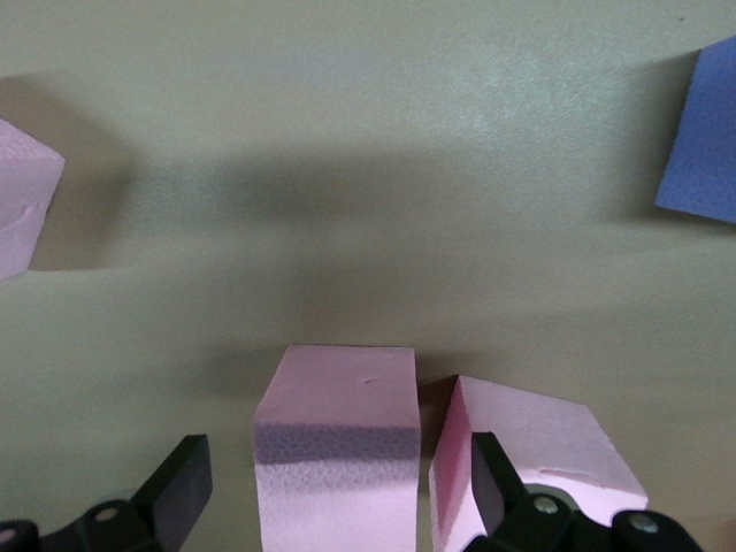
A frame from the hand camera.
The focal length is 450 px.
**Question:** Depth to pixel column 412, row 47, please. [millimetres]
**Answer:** Around 174 millimeters.

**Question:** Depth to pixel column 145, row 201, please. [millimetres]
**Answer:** Around 202 millimeters.

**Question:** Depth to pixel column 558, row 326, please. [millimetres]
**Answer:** Around 199 millimeters.

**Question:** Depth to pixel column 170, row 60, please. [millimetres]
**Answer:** Around 184 millimeters.

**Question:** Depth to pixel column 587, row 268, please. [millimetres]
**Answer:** Around 191 millimeters.

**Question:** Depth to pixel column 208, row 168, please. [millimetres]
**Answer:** Around 195 millimeters.

